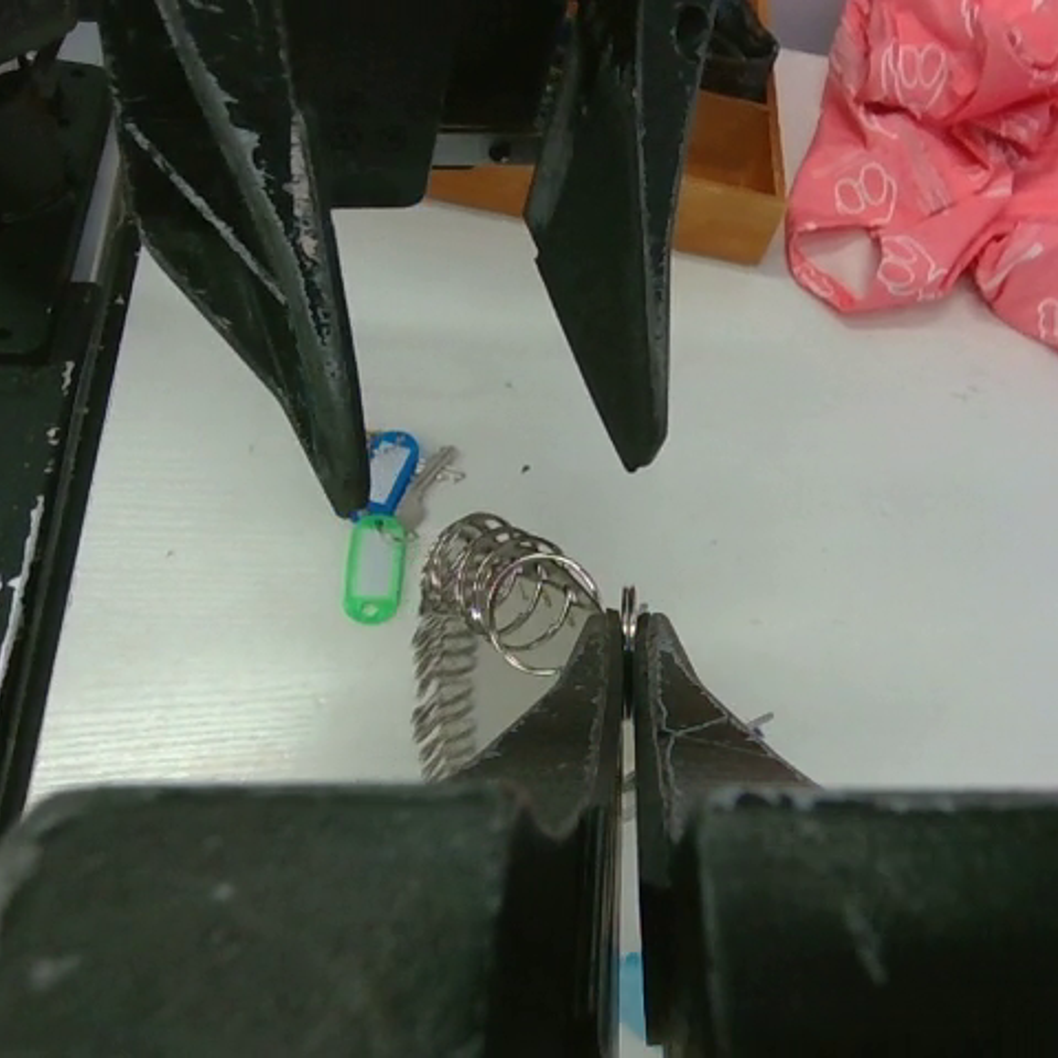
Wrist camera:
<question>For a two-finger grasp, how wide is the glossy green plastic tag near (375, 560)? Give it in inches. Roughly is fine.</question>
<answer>I'd say 1 in.</answer>
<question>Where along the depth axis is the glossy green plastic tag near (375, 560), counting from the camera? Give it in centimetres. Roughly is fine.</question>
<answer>36 cm from the camera.</answer>
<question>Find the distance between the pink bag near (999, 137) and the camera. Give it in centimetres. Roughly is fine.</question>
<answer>I'd say 59 cm.</answer>
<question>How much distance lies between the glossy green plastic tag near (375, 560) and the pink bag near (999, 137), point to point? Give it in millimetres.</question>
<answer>Somewhere around 516 mm.</answer>
